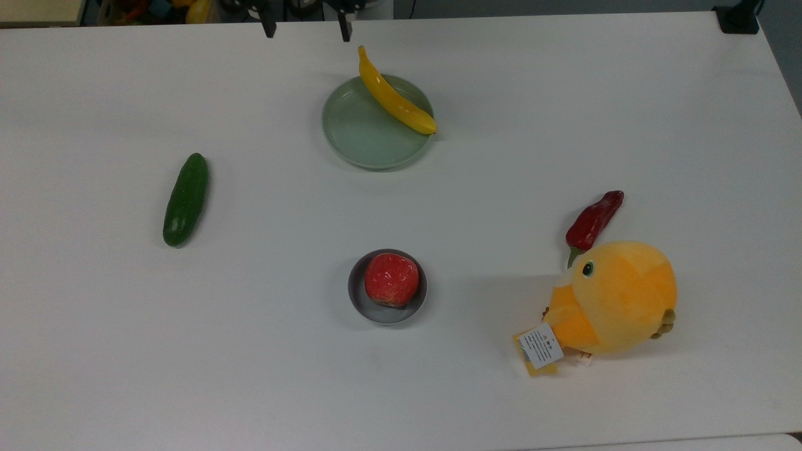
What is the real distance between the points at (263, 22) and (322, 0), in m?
0.087
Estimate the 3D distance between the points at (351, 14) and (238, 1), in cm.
12.4
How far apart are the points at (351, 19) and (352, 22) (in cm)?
0.5
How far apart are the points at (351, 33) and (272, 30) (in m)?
0.099
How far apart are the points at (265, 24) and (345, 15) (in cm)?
9.6
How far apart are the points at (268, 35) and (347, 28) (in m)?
0.097
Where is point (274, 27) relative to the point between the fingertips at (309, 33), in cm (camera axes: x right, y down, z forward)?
-4.2, -0.9, 0.6
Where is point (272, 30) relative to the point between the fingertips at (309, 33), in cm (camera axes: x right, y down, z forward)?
-4.4, -0.4, 0.2
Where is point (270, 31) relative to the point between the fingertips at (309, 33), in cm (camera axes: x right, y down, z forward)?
-4.4, -0.1, -0.4
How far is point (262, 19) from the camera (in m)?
0.635
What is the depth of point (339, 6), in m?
0.601
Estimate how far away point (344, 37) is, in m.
0.638
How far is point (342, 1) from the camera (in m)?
0.606
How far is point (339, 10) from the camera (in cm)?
60.5
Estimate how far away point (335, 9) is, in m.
0.604
